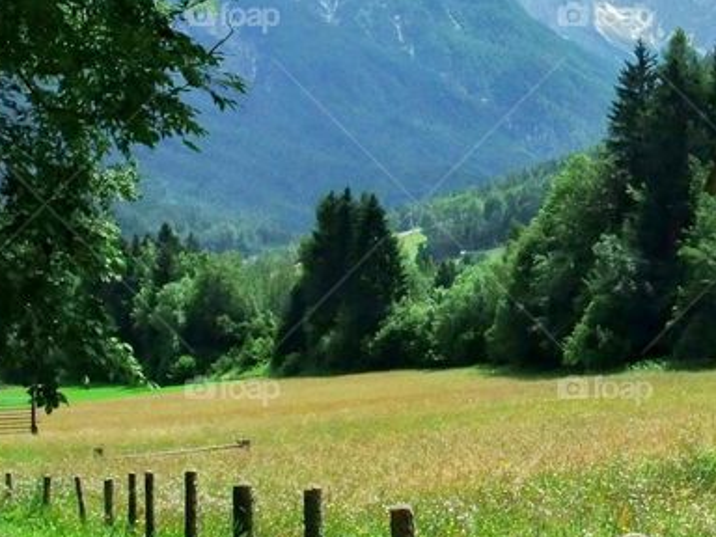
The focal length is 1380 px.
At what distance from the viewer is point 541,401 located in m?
45.4

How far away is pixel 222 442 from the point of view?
45.0 m

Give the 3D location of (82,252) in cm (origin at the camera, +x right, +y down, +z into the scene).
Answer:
(-238, -16, 1270)

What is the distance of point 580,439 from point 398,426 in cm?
1822

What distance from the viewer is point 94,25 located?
10223 millimetres

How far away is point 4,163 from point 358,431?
29785mm

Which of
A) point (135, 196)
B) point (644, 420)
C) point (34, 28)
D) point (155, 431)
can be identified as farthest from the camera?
point (155, 431)

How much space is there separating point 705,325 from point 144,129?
58.9 m

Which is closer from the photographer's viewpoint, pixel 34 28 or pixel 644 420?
pixel 34 28

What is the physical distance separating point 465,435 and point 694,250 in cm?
3890

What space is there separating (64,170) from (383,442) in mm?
21410

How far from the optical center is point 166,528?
1970cm

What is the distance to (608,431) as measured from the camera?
24.4 m

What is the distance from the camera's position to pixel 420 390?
2711 inches

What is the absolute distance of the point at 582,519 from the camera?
11.2 m

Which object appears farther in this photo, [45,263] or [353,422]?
[353,422]

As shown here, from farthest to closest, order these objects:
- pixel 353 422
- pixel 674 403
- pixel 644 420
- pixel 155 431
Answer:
pixel 155 431
pixel 353 422
pixel 674 403
pixel 644 420

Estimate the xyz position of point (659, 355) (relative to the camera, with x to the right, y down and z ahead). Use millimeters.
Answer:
(15880, 4658, 72438)

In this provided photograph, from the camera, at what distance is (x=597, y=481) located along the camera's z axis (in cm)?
1478

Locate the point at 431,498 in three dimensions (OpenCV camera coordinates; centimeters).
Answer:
(84, 255, 1574)

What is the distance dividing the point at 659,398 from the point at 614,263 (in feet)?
129

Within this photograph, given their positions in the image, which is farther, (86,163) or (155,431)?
(155,431)

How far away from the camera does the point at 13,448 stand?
181 feet
